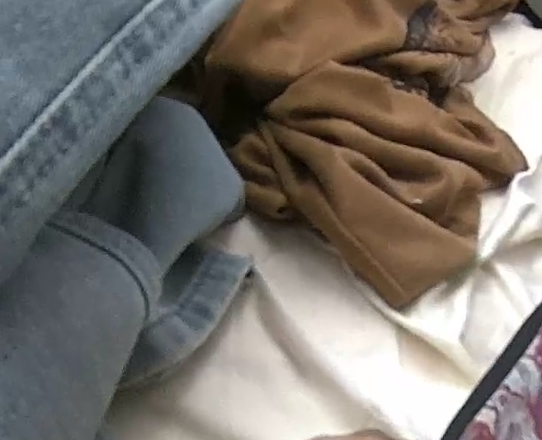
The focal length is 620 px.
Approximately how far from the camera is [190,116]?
283mm

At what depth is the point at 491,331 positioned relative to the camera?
10.41 inches

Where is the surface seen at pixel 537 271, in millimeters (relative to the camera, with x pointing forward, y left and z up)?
(309, -144, -24)

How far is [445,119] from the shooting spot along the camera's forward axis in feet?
1.080

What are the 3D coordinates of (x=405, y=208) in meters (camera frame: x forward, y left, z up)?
(0.259, -0.057, 0.005)

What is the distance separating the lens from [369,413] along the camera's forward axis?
8.45 inches

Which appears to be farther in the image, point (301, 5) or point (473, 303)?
point (301, 5)

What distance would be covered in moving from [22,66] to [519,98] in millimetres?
393

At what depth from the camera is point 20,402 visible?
0.112 meters

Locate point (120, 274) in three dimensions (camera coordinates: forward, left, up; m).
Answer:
(0.156, 0.039, -0.012)

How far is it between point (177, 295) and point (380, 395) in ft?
0.284

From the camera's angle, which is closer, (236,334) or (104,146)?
(104,146)

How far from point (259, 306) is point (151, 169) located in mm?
74

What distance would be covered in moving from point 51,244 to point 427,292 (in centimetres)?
17.2

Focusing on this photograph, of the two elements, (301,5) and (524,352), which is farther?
(301,5)

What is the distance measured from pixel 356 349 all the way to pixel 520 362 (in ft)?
0.217

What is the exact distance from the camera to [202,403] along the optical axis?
215 mm

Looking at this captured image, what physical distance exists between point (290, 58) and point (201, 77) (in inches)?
1.80

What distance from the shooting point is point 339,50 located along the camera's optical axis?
0.311m

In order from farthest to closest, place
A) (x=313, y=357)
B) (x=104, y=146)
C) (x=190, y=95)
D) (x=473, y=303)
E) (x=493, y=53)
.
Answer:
(x=493, y=53), (x=190, y=95), (x=473, y=303), (x=313, y=357), (x=104, y=146)

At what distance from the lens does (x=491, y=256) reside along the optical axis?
29.3 cm

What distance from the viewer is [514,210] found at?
1.008 ft

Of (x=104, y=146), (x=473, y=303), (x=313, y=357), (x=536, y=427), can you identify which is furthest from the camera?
(x=473, y=303)
